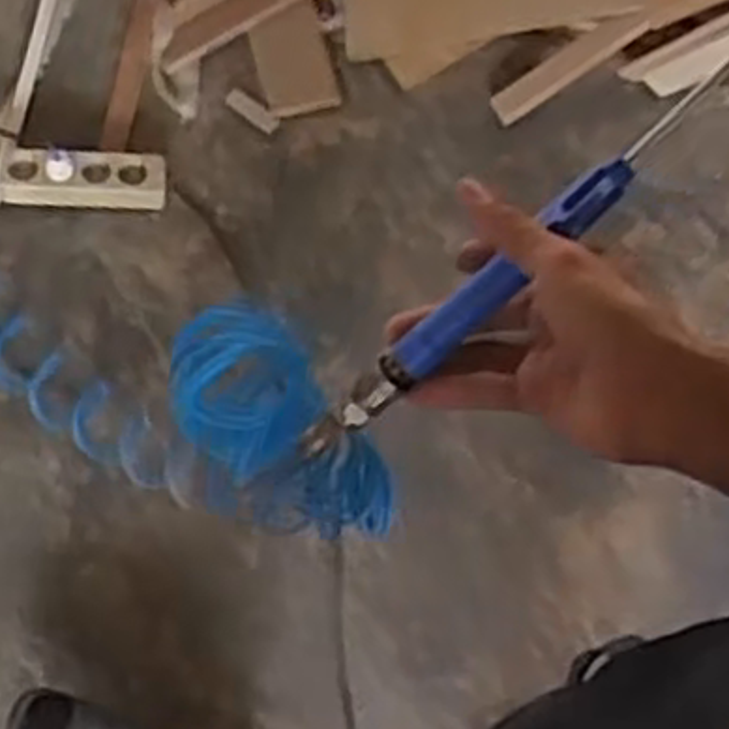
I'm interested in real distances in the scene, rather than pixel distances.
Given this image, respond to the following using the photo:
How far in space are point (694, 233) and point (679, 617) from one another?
519mm

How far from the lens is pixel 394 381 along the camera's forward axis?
644mm

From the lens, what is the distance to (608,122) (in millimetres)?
1841

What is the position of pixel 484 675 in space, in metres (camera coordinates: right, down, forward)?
(0.136, 0.354, 1.499)

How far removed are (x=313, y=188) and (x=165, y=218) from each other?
22.3 cm

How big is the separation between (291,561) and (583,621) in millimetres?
343

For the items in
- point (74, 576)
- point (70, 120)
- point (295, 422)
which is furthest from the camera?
point (70, 120)

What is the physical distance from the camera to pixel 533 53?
180.9 centimetres

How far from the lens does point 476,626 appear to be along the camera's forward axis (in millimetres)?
1512

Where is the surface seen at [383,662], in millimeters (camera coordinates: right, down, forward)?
(21, 336, 1482)

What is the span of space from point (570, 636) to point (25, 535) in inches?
24.79

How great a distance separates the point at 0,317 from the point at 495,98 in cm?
71.0

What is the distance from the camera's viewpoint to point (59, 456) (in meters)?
1.524

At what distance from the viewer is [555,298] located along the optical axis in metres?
0.571

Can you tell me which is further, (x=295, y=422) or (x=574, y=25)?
(x=574, y=25)

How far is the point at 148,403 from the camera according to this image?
1467mm

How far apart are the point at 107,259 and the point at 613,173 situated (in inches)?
46.63

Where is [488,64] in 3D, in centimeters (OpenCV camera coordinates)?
(16.2, -39.5, 180.5)

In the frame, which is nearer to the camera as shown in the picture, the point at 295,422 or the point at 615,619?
the point at 295,422

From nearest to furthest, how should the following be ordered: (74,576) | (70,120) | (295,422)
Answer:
(295,422) < (74,576) < (70,120)

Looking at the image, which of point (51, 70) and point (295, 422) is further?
point (51, 70)

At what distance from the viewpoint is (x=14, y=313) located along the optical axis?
5.330 feet

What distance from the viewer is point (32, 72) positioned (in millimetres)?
1734
